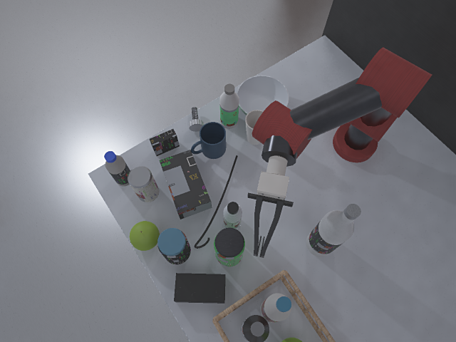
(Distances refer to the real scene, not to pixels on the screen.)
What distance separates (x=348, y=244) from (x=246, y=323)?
15.11 inches

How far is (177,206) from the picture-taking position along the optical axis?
0.997 meters

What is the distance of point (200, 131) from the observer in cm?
105.8

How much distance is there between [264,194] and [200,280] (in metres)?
0.335

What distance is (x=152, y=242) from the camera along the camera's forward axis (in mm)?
958

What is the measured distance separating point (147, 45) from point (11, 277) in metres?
1.469

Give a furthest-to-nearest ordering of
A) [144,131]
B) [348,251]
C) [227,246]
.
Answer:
[144,131], [348,251], [227,246]

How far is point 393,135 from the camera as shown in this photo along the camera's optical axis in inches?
45.76

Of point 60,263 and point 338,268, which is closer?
point 338,268

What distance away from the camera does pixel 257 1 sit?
7.739ft

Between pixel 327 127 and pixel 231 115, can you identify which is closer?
pixel 327 127

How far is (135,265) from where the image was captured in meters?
1.653

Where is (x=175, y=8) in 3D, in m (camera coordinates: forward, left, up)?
(2.332, 0.342, 1.064)

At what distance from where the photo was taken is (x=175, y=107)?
2014 millimetres

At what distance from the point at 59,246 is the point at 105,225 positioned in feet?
0.738

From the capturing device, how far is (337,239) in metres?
0.826

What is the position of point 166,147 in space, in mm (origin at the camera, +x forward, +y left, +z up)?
(1106, 191, 74)
